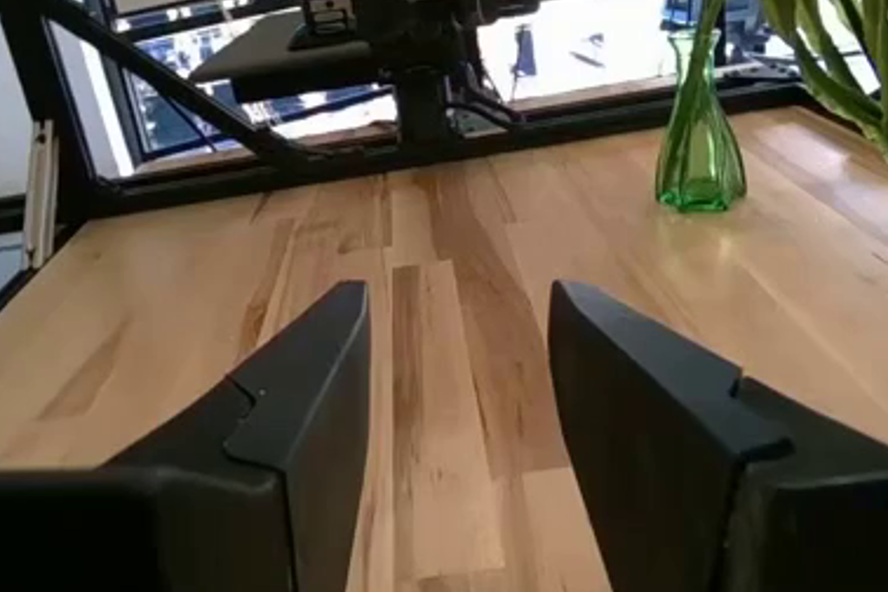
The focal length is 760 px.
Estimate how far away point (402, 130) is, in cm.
75.8
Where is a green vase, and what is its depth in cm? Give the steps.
Position in the image: (698, 177)
Edge pixels: (701, 45), (701, 210)
Size in pixels = 210 - 45 = 165 px
Physical size ≈ 12.1 cm
Depth = focal length × physical size / size in pixels = 760 × 12.1 / 165 = 55.7 cm
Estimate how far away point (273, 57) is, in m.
1.05
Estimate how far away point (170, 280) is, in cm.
60.1
